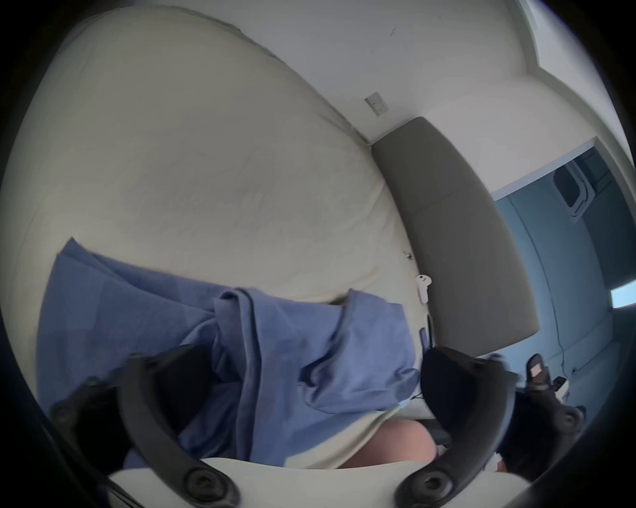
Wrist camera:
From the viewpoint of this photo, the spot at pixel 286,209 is 24.3 cm away.
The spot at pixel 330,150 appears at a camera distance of 50.0 cm.
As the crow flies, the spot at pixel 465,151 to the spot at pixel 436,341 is 105.7 cm.
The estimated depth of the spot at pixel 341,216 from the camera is 36.6 cm.
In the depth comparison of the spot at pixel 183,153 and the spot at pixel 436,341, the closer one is the spot at pixel 183,153.
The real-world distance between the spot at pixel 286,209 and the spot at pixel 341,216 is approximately 15.2 cm.
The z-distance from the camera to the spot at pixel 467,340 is 54.7 cm.
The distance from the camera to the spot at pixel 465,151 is 78.2 cm.
